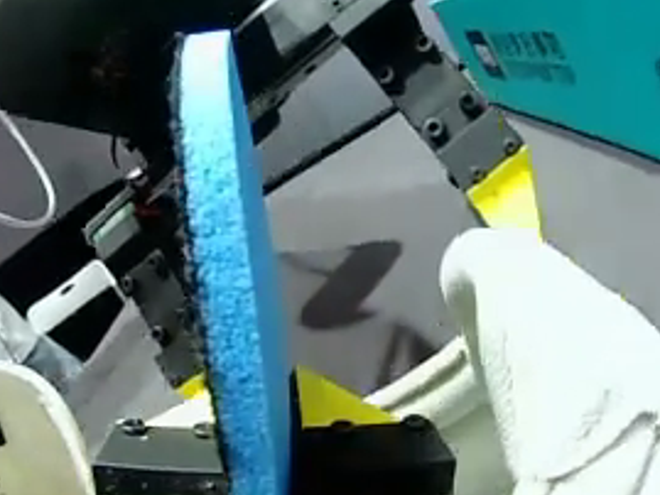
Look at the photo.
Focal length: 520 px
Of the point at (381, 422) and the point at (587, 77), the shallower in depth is the point at (381, 422).
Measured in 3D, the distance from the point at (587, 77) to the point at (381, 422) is 31.0cm.
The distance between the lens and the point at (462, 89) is 13.2cm.
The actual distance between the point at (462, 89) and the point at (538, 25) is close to 25.7cm.
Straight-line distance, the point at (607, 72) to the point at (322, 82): 231.5cm.
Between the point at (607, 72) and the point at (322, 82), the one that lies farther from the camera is the point at (322, 82).
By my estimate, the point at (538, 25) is 33.1cm from the camera.
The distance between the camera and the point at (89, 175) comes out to 244.9cm.
